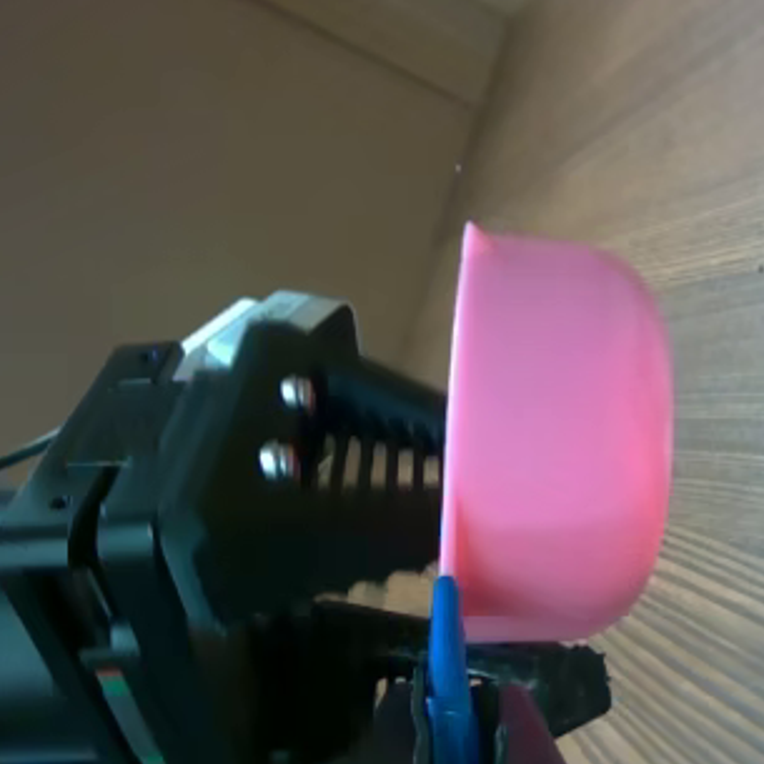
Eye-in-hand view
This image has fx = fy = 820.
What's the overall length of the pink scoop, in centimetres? approx. 5.9 centimeters
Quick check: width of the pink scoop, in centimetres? approx. 3.1 centimeters
